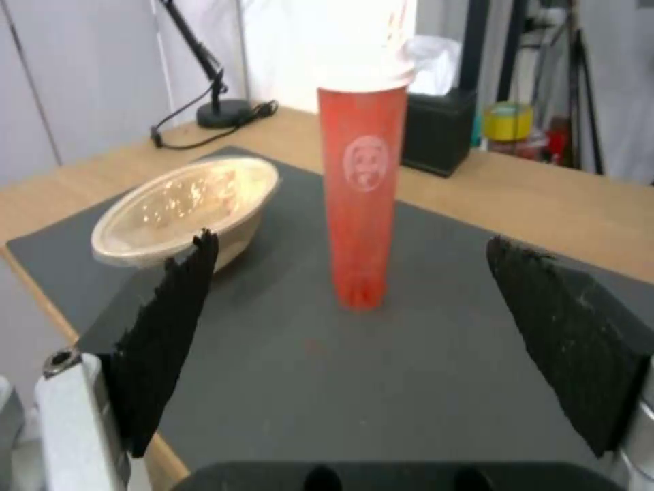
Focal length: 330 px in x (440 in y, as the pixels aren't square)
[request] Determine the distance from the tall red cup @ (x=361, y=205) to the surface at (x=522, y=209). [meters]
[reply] 0.324 metres.
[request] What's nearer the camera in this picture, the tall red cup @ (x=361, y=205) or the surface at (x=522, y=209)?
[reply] The tall red cup @ (x=361, y=205).
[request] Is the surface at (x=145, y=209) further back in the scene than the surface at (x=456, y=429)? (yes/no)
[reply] Yes.
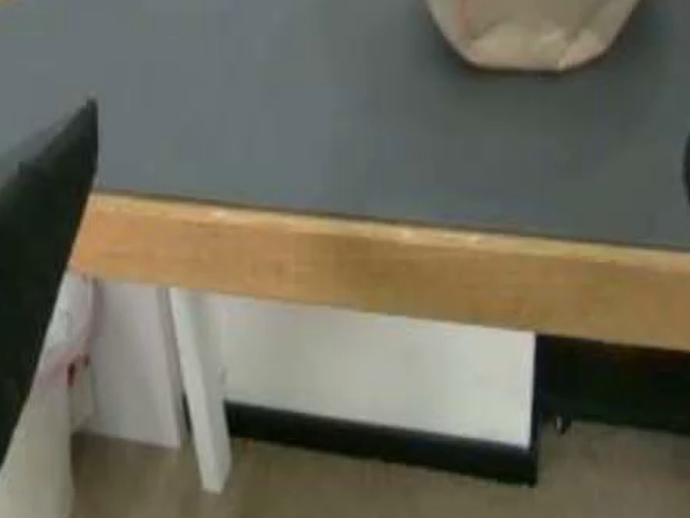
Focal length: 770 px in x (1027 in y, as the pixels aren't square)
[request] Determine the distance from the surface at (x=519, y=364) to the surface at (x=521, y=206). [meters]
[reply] 0.857 metres.
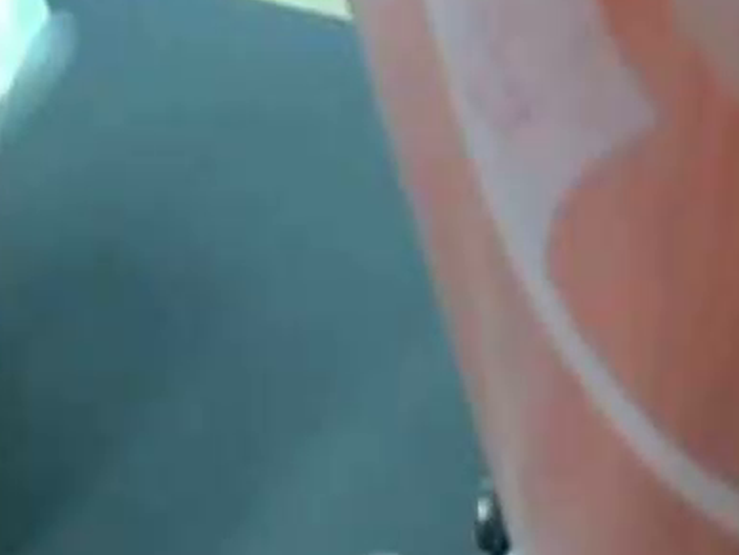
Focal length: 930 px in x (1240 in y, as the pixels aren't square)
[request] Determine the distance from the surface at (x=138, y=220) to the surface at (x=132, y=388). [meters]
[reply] 0.061 metres.
